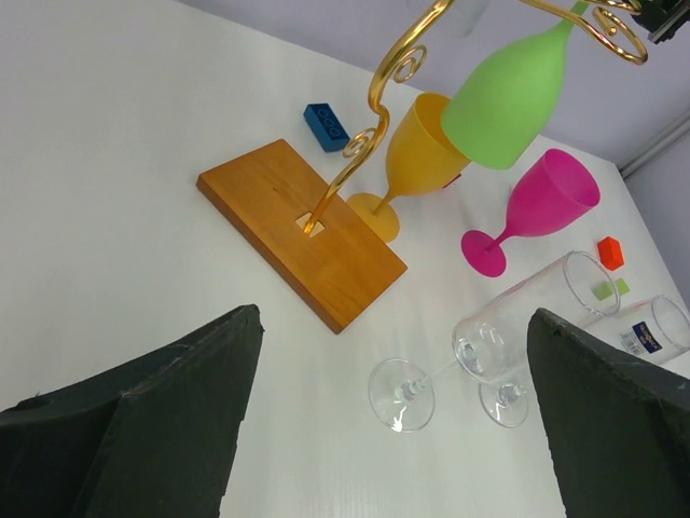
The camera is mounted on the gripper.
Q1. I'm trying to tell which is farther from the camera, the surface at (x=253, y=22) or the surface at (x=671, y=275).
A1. The surface at (x=671, y=275).

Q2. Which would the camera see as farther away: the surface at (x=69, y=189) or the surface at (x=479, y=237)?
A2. The surface at (x=479, y=237).

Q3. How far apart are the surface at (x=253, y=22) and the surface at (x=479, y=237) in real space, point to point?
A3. 44.4 cm.

